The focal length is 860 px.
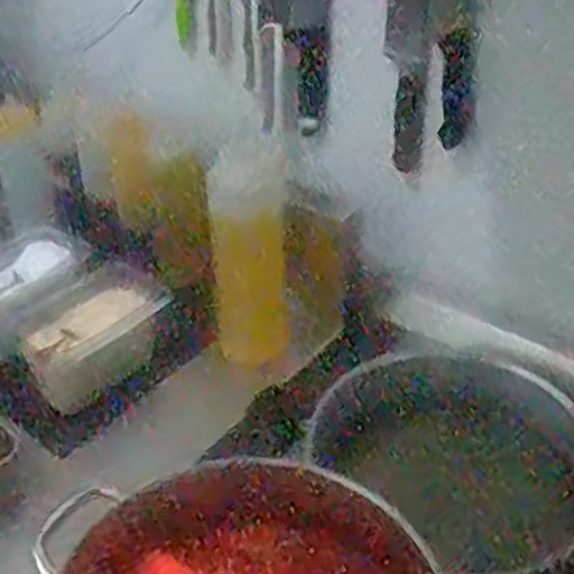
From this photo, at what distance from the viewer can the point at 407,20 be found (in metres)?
0.83

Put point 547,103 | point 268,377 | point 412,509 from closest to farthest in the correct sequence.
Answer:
point 412,509 → point 547,103 → point 268,377

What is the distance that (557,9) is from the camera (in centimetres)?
79.7

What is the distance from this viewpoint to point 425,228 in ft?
3.01

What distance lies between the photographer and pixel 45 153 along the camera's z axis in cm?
106.1

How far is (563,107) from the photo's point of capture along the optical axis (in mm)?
852

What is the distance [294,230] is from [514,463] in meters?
0.31

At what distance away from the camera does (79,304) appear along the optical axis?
877mm

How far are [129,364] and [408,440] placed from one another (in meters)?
0.28

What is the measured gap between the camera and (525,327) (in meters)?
0.96

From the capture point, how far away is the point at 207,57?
1018mm

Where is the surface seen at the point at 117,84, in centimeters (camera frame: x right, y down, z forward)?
(-20.6, -24.5, 102.5)

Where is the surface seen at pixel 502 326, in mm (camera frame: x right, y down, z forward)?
(234, 43, 961)

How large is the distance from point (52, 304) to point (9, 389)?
10.2 centimetres

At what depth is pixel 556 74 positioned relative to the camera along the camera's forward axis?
0.83m

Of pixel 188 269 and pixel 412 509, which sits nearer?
pixel 412 509

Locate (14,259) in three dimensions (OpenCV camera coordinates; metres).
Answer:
(-0.304, -0.030, 0.947)

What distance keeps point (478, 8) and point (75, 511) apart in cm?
55.7

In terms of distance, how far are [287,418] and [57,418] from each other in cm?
23.0

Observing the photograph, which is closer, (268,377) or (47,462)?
(47,462)

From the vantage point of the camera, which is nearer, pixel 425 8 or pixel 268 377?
pixel 425 8

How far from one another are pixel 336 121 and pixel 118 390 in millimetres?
364

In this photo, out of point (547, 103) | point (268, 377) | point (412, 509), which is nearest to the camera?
point (412, 509)
